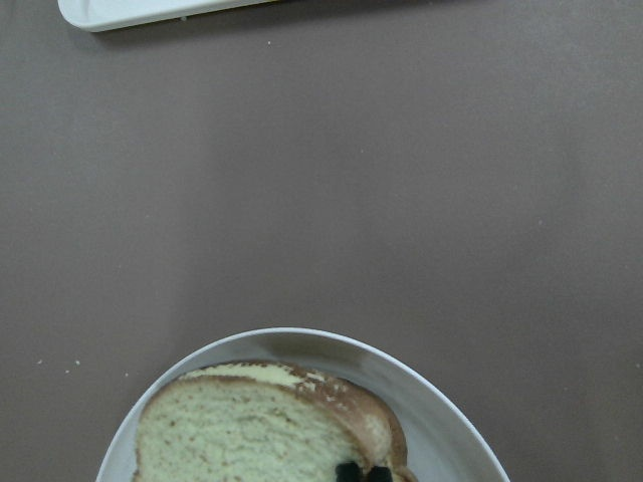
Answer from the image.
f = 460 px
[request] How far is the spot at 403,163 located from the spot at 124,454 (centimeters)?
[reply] 20 centimeters
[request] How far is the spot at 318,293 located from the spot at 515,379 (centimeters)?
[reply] 10 centimeters
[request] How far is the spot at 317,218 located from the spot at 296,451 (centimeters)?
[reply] 12 centimeters
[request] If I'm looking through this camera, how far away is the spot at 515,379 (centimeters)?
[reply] 20 centimeters
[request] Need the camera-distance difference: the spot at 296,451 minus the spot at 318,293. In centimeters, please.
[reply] -7 centimeters
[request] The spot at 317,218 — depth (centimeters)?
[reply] 24 centimeters
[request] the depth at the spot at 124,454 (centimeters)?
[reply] 22 centimeters
